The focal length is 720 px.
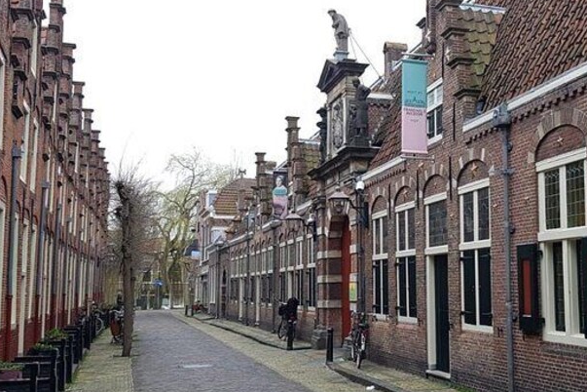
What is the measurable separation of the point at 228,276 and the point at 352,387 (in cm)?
3183

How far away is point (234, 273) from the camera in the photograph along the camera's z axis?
146ft

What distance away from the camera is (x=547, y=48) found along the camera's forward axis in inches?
475

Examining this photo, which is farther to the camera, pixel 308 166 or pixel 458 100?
pixel 308 166

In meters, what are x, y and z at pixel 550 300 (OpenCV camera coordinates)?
(3.97, 1.62, 11.01)

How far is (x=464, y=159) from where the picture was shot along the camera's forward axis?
45.6 ft

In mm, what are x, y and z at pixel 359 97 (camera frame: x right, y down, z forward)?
(1929, -2876, 20888)

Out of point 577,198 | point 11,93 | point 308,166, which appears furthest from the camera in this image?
point 308,166

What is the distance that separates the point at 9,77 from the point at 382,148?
9.93 m

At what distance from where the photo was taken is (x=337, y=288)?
23366mm

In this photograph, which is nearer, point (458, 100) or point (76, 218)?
point (458, 100)

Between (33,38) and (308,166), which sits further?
(308,166)

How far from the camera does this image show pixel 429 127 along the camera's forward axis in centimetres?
1595

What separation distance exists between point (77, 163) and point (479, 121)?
67.7 ft

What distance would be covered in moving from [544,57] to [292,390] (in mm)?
8132

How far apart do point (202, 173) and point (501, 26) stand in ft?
179

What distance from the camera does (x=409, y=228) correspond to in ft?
55.2

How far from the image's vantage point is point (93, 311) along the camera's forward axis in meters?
32.5

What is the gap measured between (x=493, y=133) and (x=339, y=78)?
381 inches

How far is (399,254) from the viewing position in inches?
682

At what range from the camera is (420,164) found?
1612 centimetres

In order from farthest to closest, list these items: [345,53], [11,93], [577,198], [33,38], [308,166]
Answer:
1. [308,166]
2. [345,53]
3. [33,38]
4. [11,93]
5. [577,198]

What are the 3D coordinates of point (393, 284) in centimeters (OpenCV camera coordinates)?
(247, 217, 1758)
